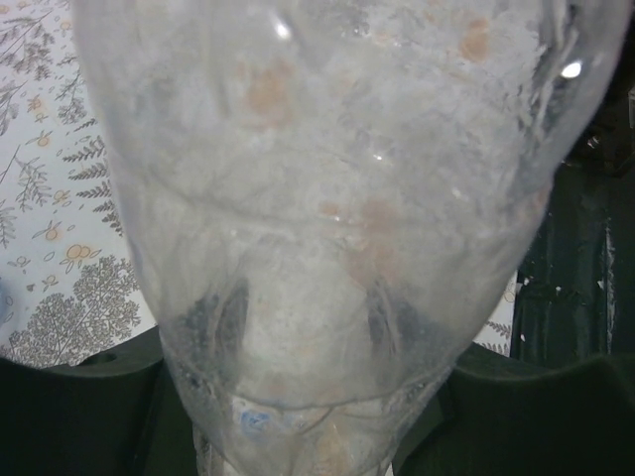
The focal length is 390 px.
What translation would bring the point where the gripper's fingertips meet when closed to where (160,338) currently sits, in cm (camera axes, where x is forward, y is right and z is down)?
(-6.0, -3.3, 0.4)

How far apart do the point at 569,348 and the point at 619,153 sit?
0.599ft

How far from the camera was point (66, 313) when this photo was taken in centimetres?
26.9

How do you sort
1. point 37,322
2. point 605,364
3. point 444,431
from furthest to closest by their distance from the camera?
point 37,322, point 444,431, point 605,364

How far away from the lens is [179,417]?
0.078 m

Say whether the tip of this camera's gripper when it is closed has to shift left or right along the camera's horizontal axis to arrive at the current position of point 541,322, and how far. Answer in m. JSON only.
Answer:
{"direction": "right", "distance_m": 0.173}

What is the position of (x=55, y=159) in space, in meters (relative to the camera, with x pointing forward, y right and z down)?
(0.315, -0.209, -0.068)

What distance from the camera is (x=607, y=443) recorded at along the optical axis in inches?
1.33

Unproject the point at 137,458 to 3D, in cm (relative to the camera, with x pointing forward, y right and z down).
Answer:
(6.5, -2.9, 3.6)

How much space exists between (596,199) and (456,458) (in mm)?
349

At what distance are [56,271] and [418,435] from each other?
0.288m

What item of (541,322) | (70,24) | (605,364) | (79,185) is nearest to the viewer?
(605,364)

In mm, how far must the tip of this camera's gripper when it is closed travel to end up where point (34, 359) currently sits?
221

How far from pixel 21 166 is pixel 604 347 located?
0.470 m

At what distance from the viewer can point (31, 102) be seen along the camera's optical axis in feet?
1.099

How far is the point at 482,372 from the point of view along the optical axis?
0.212ft

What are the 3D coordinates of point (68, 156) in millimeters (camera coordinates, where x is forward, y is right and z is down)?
(317, -198, -70)

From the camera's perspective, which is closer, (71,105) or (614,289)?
(614,289)

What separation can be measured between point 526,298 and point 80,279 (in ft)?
1.081

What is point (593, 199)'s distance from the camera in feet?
1.071

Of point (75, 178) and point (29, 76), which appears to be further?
point (29, 76)

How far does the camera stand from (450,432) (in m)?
0.062

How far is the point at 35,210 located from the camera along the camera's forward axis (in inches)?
11.70

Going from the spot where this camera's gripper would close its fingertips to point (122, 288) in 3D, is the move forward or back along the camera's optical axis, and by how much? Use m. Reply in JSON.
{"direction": "forward", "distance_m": 0.129}

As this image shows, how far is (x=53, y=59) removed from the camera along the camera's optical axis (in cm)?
35.4

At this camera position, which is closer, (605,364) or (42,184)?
(605,364)

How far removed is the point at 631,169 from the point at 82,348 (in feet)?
1.519
